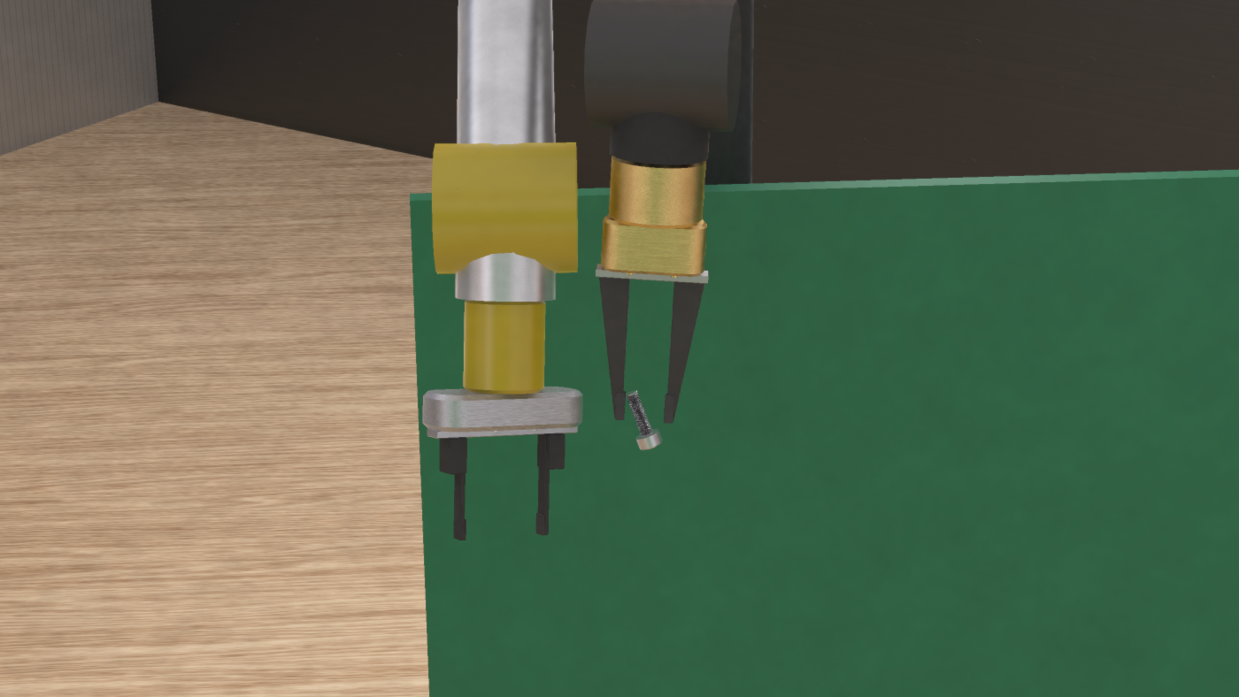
The real-world distance between the bolt near 647,434 and the spot at pixel 628,10 is approximately 0.33 m.
The bolt near 647,434 sits 2.07 m from the camera.
Measured point to point, the spot at pixel 547,500 and the spot at pixel 539,609 are 0.39 m apart.
